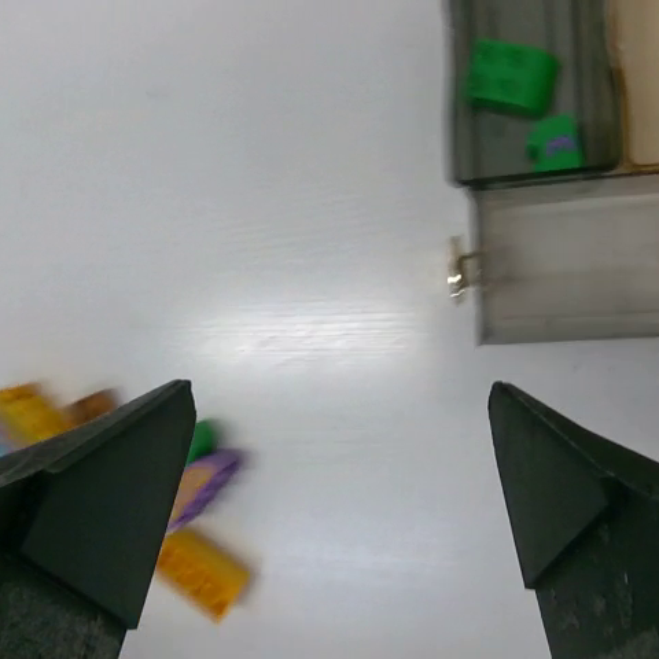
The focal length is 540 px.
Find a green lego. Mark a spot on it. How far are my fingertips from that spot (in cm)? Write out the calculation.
Where the fingertips would meet: pixel (339, 395), depth ≈ 14.9 cm
Green lego: pixel (511, 76), depth ≈ 30.4 cm
Forward = object depth - fingertip depth = 30.4 - 14.9 = 15.5 cm
Right of the fingertips ≈ 9.1 cm
Down from the fingertips ≈ -16.1 cm
Straight-line distance = √(forward² + right² + down²) = √(15.5² + 9.1² + (-16.1)²) = 24.1 cm
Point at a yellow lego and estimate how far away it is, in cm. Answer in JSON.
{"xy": [191, 563], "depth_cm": 37.8}
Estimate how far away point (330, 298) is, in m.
0.36
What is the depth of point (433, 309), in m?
0.34
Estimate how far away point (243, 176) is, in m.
0.38
